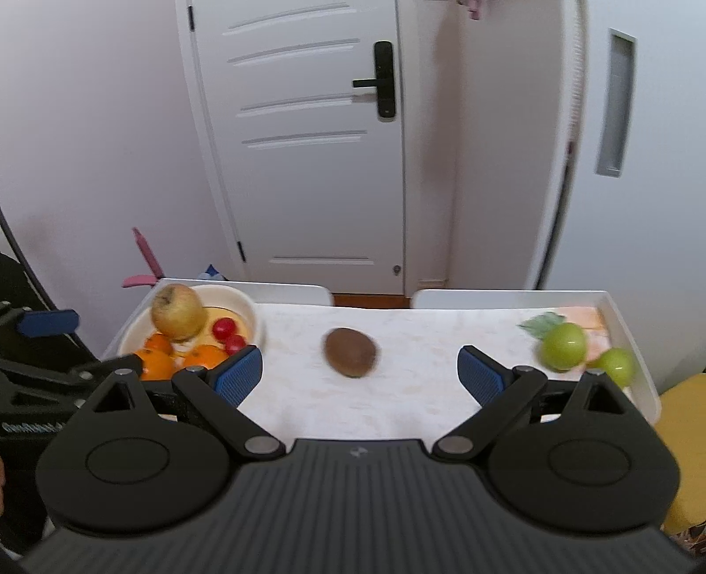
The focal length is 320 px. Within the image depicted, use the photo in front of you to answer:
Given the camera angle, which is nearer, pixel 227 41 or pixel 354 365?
pixel 354 365

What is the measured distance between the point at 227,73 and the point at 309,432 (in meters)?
1.235

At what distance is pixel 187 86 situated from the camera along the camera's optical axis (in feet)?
3.367

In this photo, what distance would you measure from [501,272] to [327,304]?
1.236 ft

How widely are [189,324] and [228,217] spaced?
1.131m

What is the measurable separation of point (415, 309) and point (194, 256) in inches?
43.32

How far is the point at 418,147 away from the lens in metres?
1.117

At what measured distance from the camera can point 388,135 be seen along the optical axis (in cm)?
110.6

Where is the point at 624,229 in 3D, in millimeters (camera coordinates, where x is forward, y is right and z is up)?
(375, 404, 63)

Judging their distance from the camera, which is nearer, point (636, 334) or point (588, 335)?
point (588, 335)

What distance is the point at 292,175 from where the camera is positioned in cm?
124.9

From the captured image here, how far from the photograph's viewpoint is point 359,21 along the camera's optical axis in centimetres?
86.6

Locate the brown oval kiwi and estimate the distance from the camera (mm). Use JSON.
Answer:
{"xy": [351, 351], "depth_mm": 337}

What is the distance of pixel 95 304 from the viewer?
2.319 ft

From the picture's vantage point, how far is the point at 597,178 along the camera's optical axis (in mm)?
343

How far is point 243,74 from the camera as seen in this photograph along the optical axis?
1.011 meters

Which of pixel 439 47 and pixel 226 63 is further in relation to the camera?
pixel 226 63

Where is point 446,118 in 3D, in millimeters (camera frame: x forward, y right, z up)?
(1037, 309, 537)
